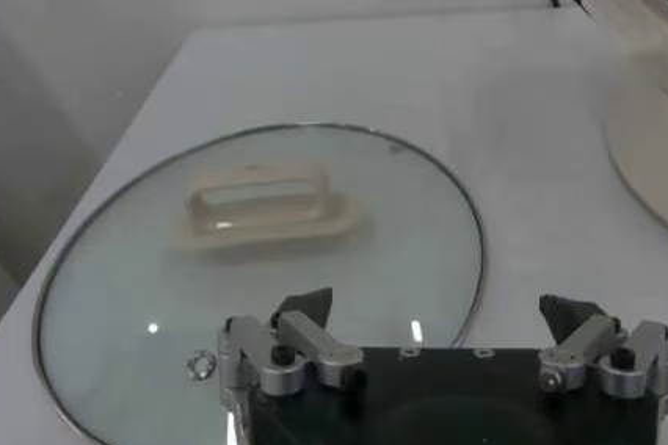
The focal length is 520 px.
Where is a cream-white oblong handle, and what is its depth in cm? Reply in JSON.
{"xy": [656, 43], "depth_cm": 28.6}
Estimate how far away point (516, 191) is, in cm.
39.0
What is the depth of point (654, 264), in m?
0.33
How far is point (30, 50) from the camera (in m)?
0.63
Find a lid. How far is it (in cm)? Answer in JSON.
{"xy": [290, 210], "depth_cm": 32.1}
